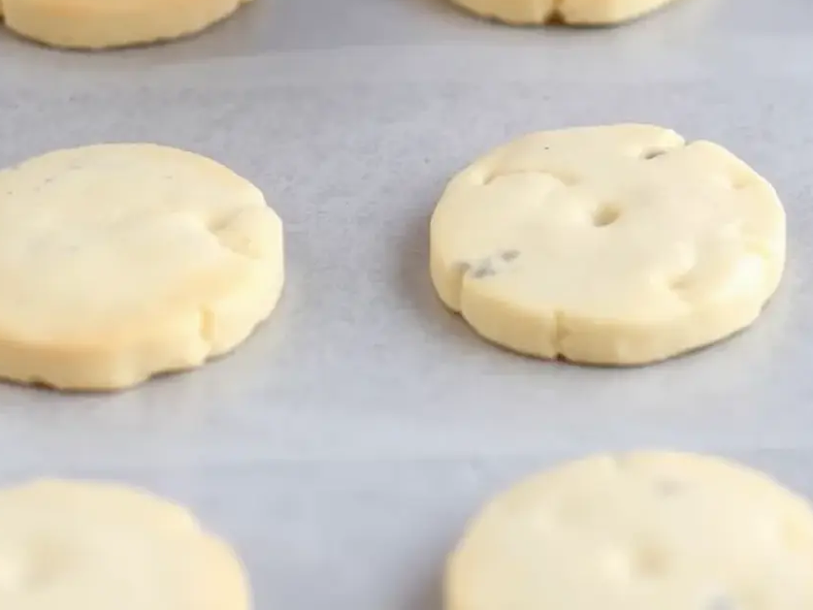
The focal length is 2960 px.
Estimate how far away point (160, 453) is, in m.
0.47
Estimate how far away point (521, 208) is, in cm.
51.0
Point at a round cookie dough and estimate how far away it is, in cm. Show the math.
Pixel: (607, 243)
Edge pixels: (429, 243), (782, 243)
Span in pixels = 782 - 429 = 353 px
True span: about 6.0 cm
Depth = focal length * true span / span in pixels = 2960 * 6.0 / 353 = 50.3 cm
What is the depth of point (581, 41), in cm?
56.6
